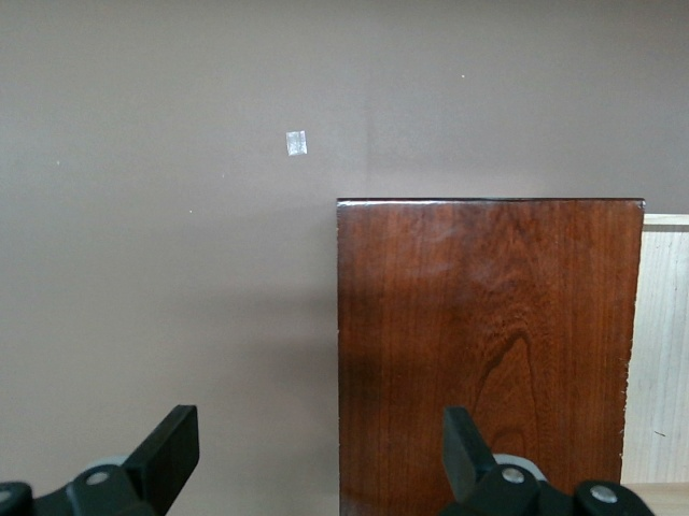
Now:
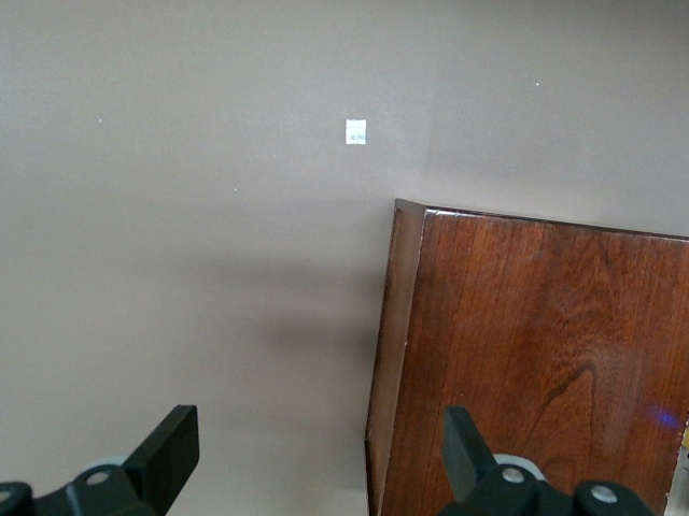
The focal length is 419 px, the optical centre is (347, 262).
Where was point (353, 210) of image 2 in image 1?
[304, 217]
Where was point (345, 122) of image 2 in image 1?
[285, 135]
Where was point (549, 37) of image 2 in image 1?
[467, 31]
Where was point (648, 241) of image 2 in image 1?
[556, 206]
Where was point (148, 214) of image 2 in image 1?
[111, 244]
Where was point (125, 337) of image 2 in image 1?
[103, 364]
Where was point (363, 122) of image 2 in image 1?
[302, 133]
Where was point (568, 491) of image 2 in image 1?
on the gripper
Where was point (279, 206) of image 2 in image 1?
[233, 222]
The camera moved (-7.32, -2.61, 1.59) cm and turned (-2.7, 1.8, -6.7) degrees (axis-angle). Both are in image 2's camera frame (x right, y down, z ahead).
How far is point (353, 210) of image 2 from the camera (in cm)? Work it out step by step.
Match in image 1: (304, 217)
Lens distortion: small
Corrected for the turn = (304, 217) rotated by (2.7, -1.8, 6.7) degrees = (297, 191)
Disparity in x = 297 - 353 = -56 px
Pixels from centre = 297 - 347 = -50 px
Depth = (focal length * move right - pixels from centre * move ahead) / disparity = (419 * (-7.32) - (-50) * 1.59) / (-56) = (-3067.08 - (-79.5)) / (-56) = -2987.58 / (-56) = 53.3 cm
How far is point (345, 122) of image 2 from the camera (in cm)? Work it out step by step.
Match in image 1: (285, 135)
Lens distortion: small
Corrected for the turn = (285, 135) rotated by (2.7, -1.8, 6.7) degrees = (287, 105)
Disparity in x = 287 - 345 = -58 px
Pixels from centre = 287 - 347 = -60 px
Depth = (focal length * move right - pixels from centre * move ahead) / disparity = (419 * (-7.32) - (-60) * 1.59) / (-58) = (-3067.08 - (-95.4)) / (-58) = -2971.68 / (-58) = 51.2 cm
